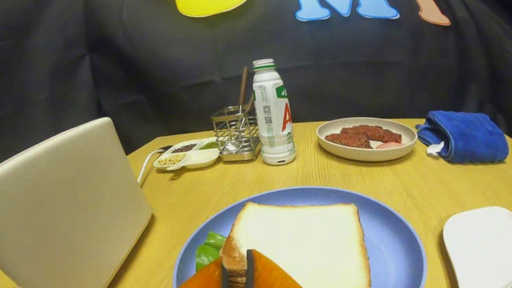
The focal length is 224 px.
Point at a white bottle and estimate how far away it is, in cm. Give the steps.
Pixel: (273, 114)
Edge pixels: (256, 114), (290, 109)
Apparent span = sqrt((290 - 256)^2 + (114 - 109)^2) = 34 px
Actual span: about 6.0 cm
Depth = focal length * actual span / apparent span = 224 * 6.0 / 34 = 39.5 cm
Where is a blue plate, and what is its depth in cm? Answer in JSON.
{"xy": [398, 252], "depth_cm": 14.9}
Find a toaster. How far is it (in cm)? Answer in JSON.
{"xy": [57, 224], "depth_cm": 13.9}
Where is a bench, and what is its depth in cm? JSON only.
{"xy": [429, 187], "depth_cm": 24.0}
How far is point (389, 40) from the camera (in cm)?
47.6
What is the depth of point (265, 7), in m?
0.544
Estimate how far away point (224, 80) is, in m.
0.698
